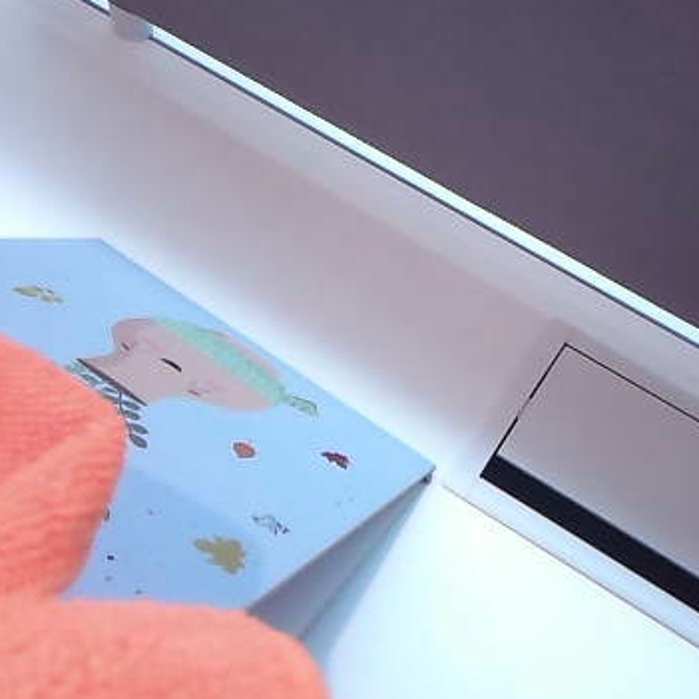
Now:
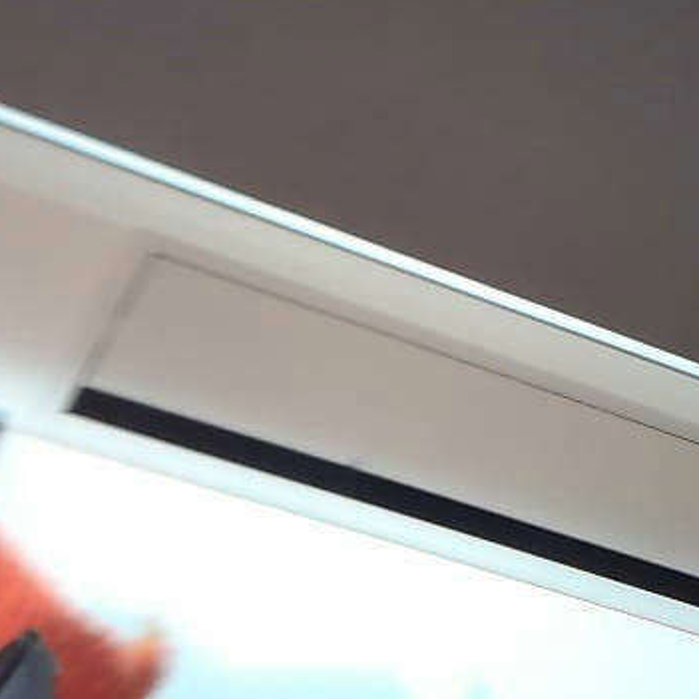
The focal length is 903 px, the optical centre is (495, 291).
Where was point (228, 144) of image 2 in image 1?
[654, 253]
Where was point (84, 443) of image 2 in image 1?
[497, 512]
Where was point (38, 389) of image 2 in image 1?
[466, 450]
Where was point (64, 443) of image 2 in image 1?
[481, 508]
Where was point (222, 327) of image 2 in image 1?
[621, 424]
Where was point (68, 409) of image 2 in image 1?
[487, 476]
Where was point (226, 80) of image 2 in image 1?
[668, 195]
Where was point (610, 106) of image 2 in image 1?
out of view
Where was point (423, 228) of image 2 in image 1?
out of view
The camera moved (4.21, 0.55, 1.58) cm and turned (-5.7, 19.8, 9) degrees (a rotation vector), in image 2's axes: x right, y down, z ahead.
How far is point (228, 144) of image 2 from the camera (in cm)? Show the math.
In image 1: (654, 253)
Lens distortion: small
With the camera's turn undone = (654, 253) rotated by (5.7, -19.8, -9) degrees = (325, 162)
Disparity in x = 325 - 228 = 97 px
Pixels from centre = 325 - 495 = -170 px
Depth = (focal length × move right - pixels from centre × move ahead) / disparity = (903 × 4.21 - (-170) × 1.58) / 97 = (3801.63 - (-268.6)) / 97 = 4070.23 / 97 = 42.0 cm
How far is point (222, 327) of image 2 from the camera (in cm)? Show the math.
In image 1: (621, 424)
Lens distortion: small
With the camera's turn undone = (621, 424) rotated by (5.7, -19.8, -9) degrees = (319, 337)
Disparity in x = 319 - 222 = 97 px
Pixels from centre = 319 - 495 = -176 px
Depth = (focal length × move right - pixels from centre × move ahead) / disparity = (903 × 4.21 - (-176) × 1.58) / 97 = (3801.63 - (-278.08)) / 97 = 4079.71 / 97 = 42.1 cm
